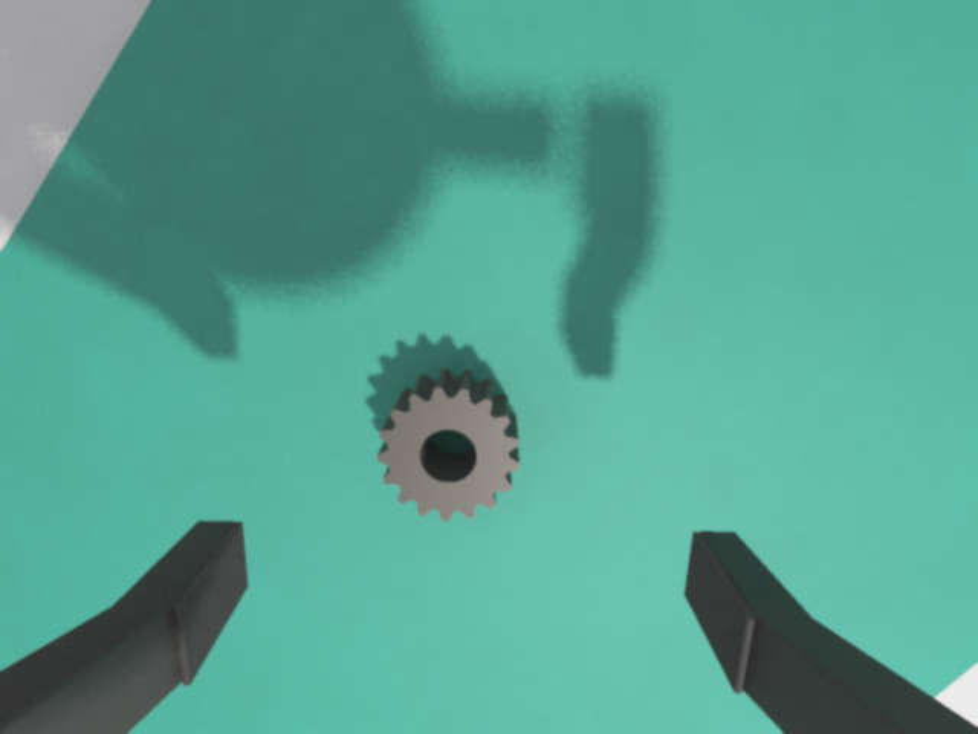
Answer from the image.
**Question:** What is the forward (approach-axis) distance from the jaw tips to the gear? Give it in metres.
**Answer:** 0.048

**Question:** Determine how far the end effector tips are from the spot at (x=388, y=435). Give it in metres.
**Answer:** 0.047

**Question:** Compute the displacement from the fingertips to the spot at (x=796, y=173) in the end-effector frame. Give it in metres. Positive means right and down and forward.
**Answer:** (0.083, -0.072, 0.059)

